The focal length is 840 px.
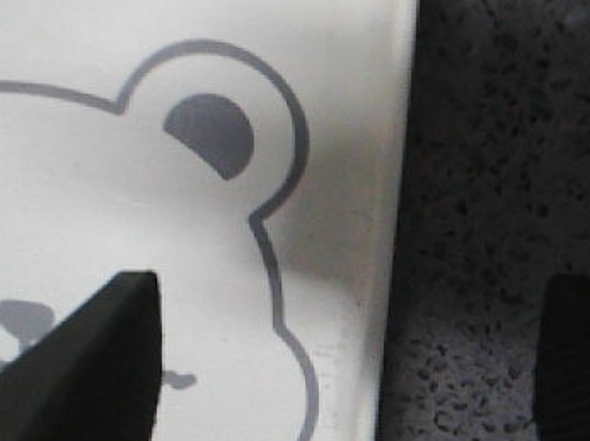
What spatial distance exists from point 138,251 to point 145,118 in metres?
0.03

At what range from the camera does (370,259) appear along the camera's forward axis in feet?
0.52

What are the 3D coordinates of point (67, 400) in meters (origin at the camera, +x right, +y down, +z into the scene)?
(-0.022, 0.017, 0.088)

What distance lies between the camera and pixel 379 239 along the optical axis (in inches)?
6.07

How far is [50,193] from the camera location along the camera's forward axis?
0.556ft

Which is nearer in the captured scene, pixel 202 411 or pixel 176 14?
pixel 176 14

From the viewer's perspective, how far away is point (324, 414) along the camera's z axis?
0.17 metres

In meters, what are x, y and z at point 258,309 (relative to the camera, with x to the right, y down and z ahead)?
(-0.007, 0.017, 0.168)

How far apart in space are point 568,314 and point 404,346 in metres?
0.06

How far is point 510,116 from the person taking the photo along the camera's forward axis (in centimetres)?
15.1

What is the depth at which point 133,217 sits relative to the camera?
167 millimetres

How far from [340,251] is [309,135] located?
23 mm

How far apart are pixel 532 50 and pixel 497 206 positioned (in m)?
0.03

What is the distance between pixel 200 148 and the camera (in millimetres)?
161

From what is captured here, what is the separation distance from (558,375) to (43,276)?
10.6cm

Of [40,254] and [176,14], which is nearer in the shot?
[176,14]

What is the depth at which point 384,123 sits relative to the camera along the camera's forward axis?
0.15 metres

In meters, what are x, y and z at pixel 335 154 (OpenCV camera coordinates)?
(0.007, -0.012, 0.155)

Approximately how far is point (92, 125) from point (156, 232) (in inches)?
0.94

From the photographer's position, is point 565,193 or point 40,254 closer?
point 565,193

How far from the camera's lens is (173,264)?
0.554 feet
